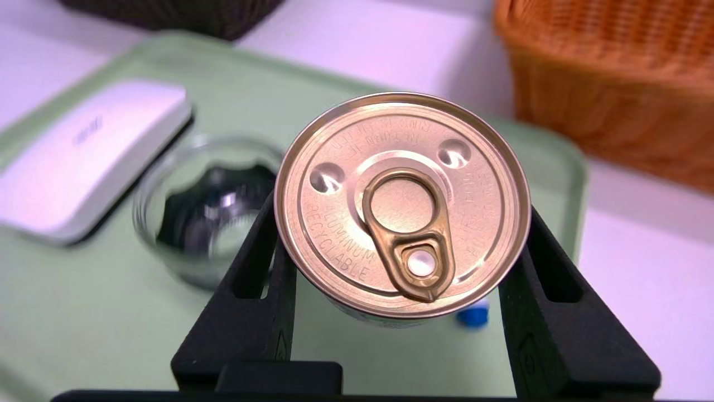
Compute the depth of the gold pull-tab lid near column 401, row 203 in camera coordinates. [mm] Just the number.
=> 95
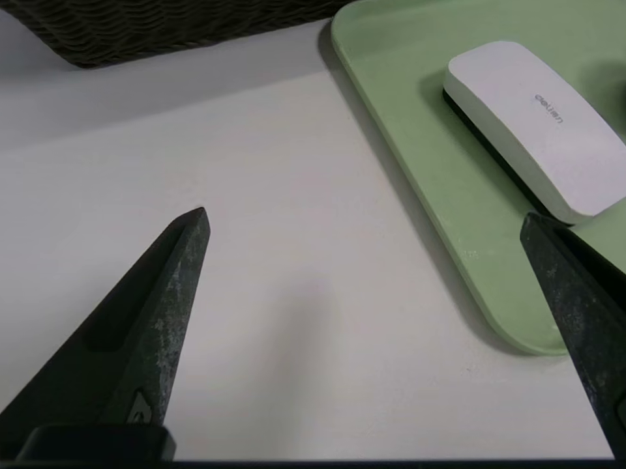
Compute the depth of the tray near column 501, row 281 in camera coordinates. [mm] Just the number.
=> 226
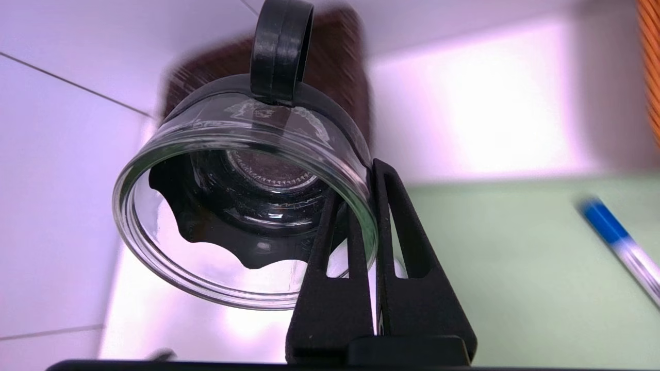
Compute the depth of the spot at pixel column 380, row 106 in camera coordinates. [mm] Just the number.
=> 411
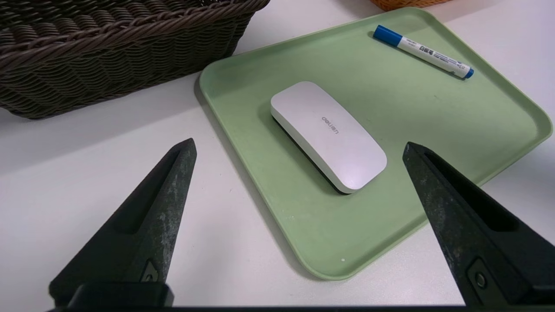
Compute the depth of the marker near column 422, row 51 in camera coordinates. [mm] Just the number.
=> 380
